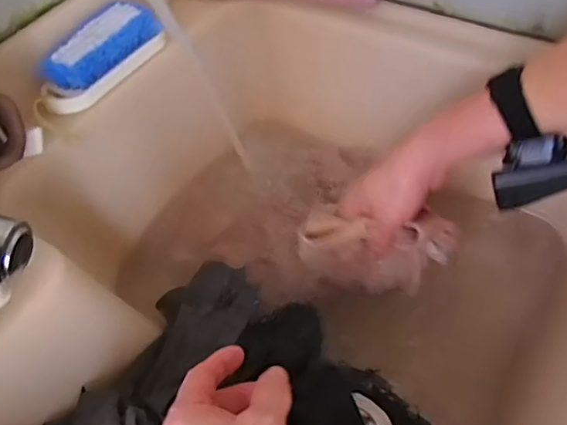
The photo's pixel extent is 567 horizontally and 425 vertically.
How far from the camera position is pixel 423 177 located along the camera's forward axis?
0.417 m

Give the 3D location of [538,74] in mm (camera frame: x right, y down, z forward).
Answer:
(175, -94, 360)

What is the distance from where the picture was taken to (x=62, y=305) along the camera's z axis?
42.0cm

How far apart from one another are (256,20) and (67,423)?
1.508 feet

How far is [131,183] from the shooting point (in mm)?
589

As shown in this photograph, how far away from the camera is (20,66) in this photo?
51.4 cm

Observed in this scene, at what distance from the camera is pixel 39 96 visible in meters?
0.526

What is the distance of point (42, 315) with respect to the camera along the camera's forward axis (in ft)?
1.317

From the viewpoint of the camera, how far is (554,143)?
1.164 ft

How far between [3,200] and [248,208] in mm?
257

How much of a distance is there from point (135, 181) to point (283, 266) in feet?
0.614

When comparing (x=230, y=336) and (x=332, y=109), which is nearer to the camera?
(x=230, y=336)

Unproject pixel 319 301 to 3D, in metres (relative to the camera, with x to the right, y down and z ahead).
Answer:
(0.038, 0.094, 0.551)

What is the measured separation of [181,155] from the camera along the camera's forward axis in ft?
1.990

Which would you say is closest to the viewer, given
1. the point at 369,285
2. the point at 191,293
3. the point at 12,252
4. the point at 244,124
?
the point at 12,252

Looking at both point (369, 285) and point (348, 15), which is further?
point (348, 15)

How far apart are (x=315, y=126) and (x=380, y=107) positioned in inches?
3.54

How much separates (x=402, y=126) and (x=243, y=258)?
0.249 metres

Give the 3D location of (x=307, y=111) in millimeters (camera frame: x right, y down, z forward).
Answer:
(31, -127, 672)

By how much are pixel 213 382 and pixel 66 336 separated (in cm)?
16.9

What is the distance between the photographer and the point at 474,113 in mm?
389

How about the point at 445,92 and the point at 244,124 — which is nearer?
the point at 445,92

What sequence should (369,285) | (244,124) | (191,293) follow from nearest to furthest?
(369,285) → (191,293) → (244,124)
